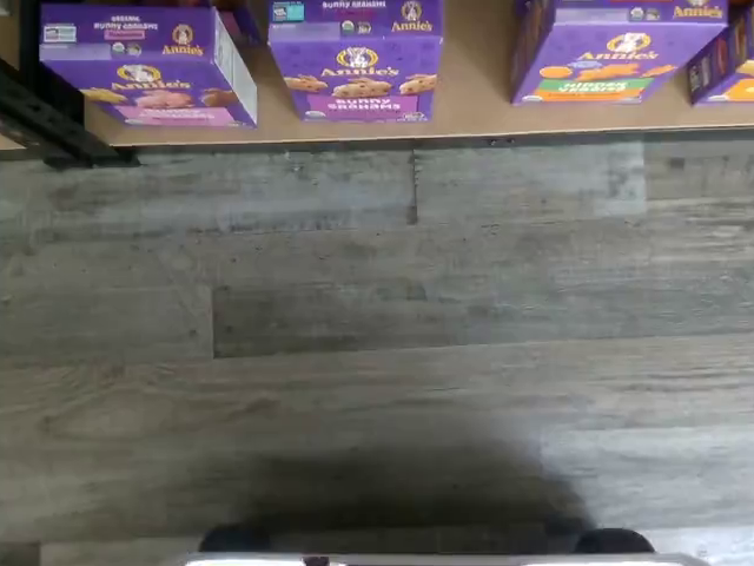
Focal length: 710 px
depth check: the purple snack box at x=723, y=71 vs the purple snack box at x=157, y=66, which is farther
purple snack box at x=723, y=71
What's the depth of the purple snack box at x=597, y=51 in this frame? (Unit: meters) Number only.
0.615
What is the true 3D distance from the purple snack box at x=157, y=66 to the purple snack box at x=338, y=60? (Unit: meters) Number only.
0.147
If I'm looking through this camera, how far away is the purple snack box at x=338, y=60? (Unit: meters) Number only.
0.595
